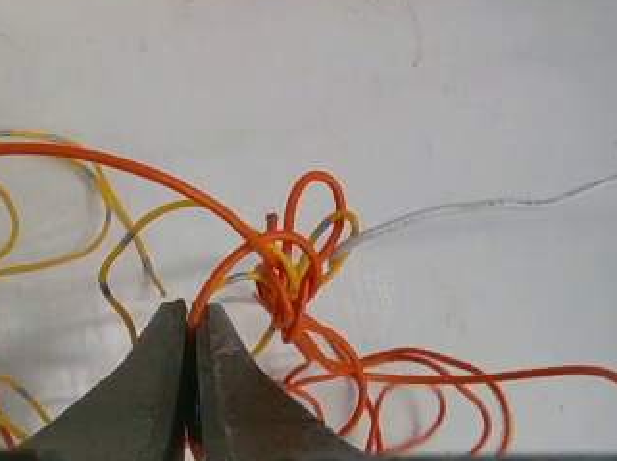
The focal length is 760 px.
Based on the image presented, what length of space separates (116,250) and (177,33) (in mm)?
71

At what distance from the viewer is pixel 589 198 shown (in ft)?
1.061

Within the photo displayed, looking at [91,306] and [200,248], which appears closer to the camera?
[91,306]

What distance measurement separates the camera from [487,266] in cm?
28.0

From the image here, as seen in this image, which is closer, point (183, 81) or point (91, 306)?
point (91, 306)

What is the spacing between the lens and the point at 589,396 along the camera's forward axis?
297 millimetres

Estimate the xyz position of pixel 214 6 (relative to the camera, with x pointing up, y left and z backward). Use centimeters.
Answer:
(7.0, 3.0, -23.3)

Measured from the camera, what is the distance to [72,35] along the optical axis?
0.202m

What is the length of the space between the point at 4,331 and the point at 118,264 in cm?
3.5

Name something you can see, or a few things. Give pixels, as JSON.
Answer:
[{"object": "thin white cable", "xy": [541, 202]}]

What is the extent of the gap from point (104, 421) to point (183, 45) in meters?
0.161

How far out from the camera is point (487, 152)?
29.3 cm

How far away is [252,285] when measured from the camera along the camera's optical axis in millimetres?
219

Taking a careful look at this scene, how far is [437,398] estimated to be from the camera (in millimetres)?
253

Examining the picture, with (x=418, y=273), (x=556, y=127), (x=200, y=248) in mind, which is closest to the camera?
(x=200, y=248)

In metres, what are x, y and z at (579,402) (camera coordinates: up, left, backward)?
(-0.064, -0.099, -0.294)

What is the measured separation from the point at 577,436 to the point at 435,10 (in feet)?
0.548

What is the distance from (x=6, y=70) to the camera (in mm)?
189
